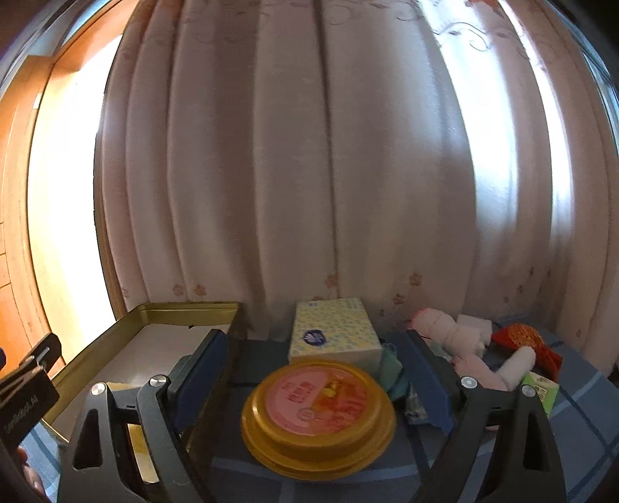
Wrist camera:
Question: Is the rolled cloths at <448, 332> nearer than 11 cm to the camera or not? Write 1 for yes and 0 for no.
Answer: 0

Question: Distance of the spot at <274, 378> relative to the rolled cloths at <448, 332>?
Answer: Just about 19.7 cm.

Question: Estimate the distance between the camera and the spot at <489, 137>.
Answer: Its depth is about 22.8 cm.

